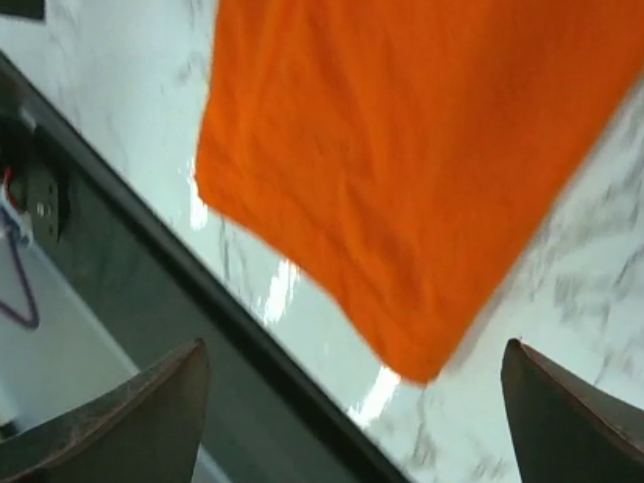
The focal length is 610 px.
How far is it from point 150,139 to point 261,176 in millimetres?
117

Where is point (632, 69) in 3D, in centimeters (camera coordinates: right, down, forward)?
(8.5, -4.7, 16.3)

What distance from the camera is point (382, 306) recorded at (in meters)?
0.237

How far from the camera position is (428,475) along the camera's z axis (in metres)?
0.278

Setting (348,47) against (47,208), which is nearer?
(348,47)

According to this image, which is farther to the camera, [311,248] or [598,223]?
[311,248]

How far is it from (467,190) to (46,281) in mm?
447

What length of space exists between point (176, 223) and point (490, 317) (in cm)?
20.8

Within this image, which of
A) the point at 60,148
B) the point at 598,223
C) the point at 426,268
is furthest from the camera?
the point at 60,148

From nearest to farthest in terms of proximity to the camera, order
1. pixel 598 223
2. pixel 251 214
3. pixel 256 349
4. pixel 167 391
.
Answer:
pixel 167 391, pixel 598 223, pixel 251 214, pixel 256 349

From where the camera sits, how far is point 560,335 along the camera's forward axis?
20.7 cm

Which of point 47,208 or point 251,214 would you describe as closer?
point 251,214

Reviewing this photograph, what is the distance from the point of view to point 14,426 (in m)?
0.811

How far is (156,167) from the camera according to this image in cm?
36.2

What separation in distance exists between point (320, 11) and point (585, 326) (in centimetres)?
14.6

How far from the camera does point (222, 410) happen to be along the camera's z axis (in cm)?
39.4

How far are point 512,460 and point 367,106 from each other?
15.2 cm

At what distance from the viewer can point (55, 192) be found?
17.81 inches

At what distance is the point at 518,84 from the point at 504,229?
0.152 feet

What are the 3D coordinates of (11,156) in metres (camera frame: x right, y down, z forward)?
(-0.238, -0.065, 0.487)

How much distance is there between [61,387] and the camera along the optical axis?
2.014 feet

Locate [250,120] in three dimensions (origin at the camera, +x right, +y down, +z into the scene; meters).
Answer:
(-0.031, -0.052, 0.269)

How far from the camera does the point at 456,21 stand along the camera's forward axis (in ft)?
0.635
